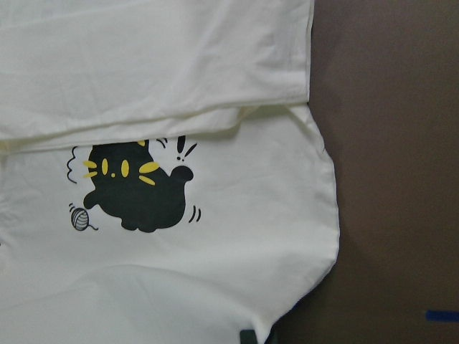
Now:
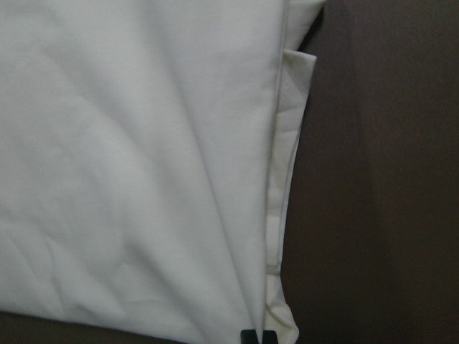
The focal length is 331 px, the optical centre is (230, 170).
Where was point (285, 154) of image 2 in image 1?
[306, 67]
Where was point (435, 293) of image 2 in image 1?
[393, 138]
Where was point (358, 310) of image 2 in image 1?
[350, 154]
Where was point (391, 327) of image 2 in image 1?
[369, 161]
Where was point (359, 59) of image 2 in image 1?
[347, 10]
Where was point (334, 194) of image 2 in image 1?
[335, 88]
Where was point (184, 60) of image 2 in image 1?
[247, 18]
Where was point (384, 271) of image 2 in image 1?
[364, 129]
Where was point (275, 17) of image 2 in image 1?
out of view
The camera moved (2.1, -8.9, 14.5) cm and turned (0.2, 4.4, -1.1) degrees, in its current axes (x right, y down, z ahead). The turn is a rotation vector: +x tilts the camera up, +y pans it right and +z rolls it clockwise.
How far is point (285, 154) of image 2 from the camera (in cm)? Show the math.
Match in image 1: (306, 67)
Lens distortion: small
With the camera's turn undone = (306, 67) rotated by (-0.2, -4.4, 1.1) degrees = (281, 71)
Parallax in y = 71 - 154 = -83 px
Pixels from centre = 71 - 170 = -99 px
Depth = (focal length · move down - pixels from centre · move ahead) / parallax = (331 · (-8.9) - (-99) · 14.5) / (-83) = (-2945.9 - (-1435.5)) / (-83) = -1510.4 / (-83) = 18.2 cm
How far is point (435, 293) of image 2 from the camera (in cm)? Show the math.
Match in image 1: (393, 138)
Lens distortion: small
With the camera's turn undone = (393, 138) rotated by (-0.2, -4.4, 1.1) degrees = (363, 143)
Parallax in y = 143 - 293 = -150 px
Pixels from centre = 143 - 170 = -27 px
Depth = (focal length · move down - pixels from centre · move ahead) / parallax = (331 · (-8.9) - (-27) · 14.5) / (-150) = (-2945.9 - (-391.5)) / (-150) = -2554.4 / (-150) = 17.0 cm
